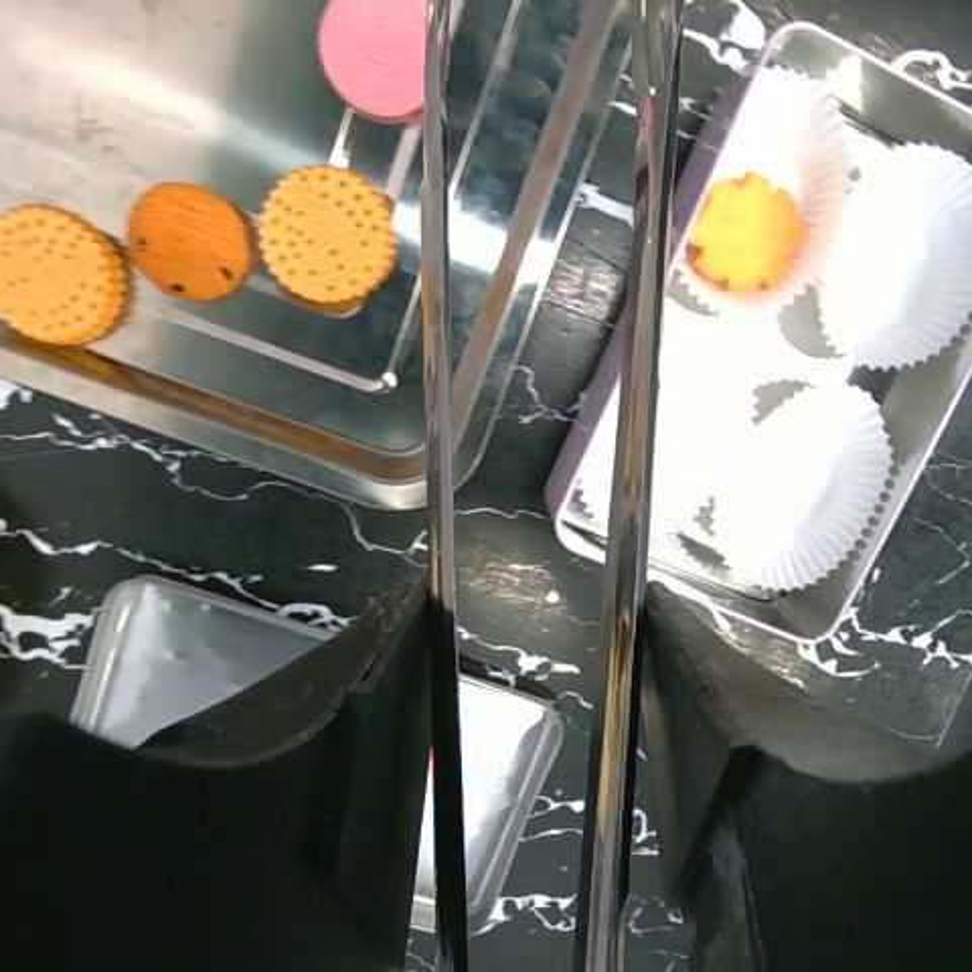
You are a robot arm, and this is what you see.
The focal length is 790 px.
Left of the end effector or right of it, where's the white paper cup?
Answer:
For the white paper cup, it's right.
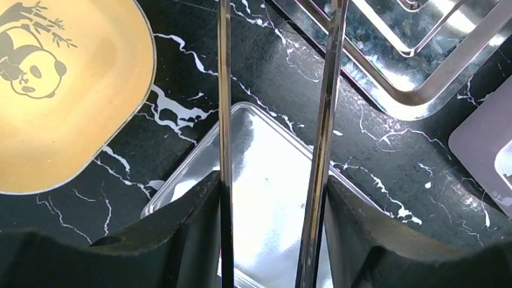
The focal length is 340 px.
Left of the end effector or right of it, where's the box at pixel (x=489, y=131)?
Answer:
For the box at pixel (x=489, y=131), it's right.
